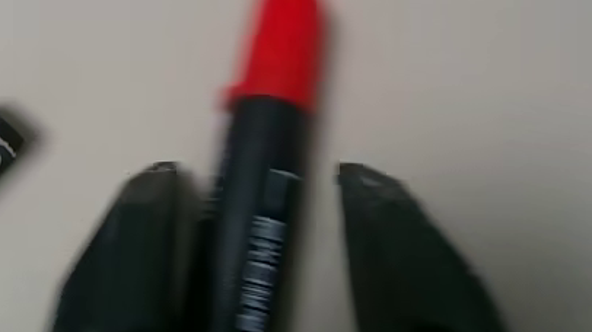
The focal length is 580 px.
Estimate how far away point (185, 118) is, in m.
0.126
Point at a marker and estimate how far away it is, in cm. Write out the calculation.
Position in the image: (257, 194)
Opposite edges: (213, 190), (297, 205)
Size in pixels = sqrt((297 - 213)^2 + (205 - 190)^2) = 85 px
Real size ≈ 1.6 cm
Distance = focal length * real size / size in pixels = 580 * 1.6 / 85 = 10.9 cm
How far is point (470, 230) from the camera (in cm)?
11.5
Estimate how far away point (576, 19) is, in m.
0.130
